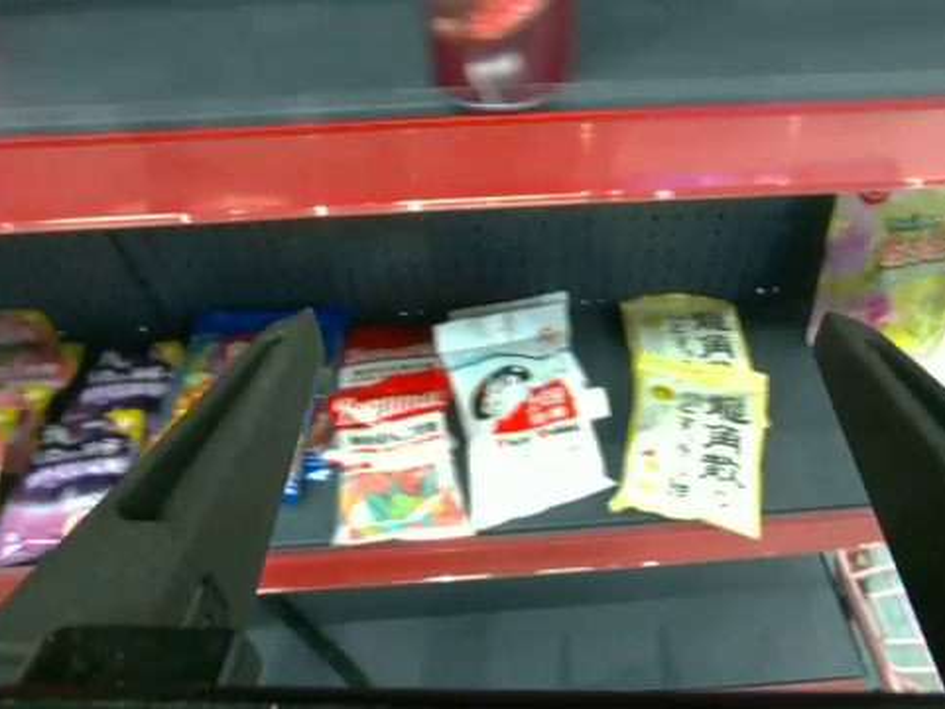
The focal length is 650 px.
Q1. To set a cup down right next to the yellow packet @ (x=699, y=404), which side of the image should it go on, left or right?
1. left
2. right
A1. 2. right

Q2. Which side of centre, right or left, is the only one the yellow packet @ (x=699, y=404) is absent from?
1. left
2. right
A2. 1. left

